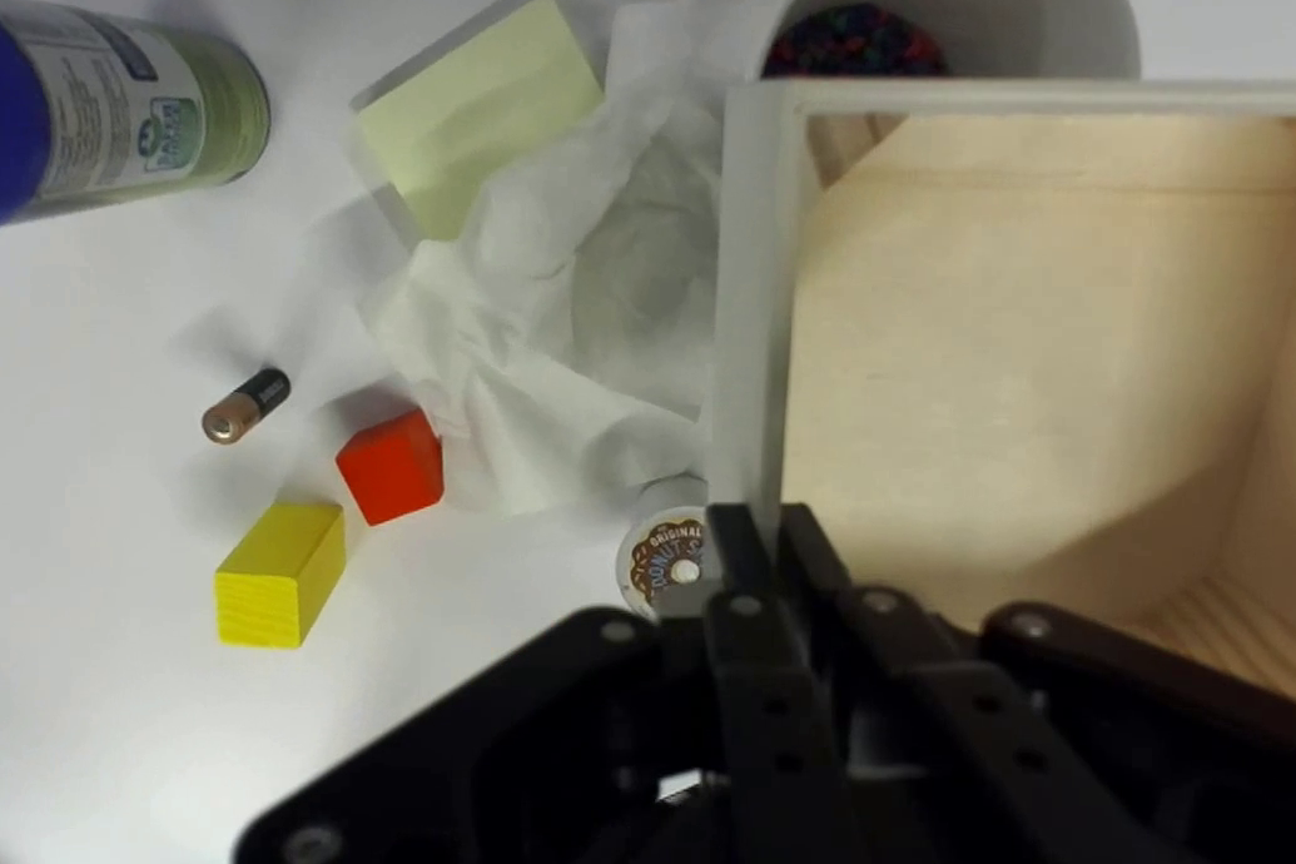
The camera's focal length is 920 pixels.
If the robot shifts sideways to the camera's left, does it go toward or away from the battery @ (247, 406)?
toward
From the camera's view, which of right or left makes the statement 'the coffee pod lies to the ___ of the yellow block @ (281, 575)' untrue?
left
With columns numbered from the left edge, is the column shift that would bring the battery @ (247, 406) to the centre negative or positive?
positive
In the camera's view, should the gripper head left or right to get from the red block @ (393, 467) to the coffee pod?
right
If the spray bottle @ (117, 105) were nudged away from the picture's centre line, which way would it travel, right or left?
left
Sliding a ruler held flat across the picture from its bottom edge upward, which of the battery @ (247, 406) or the coffee pod does the ruler reach first?
the coffee pod
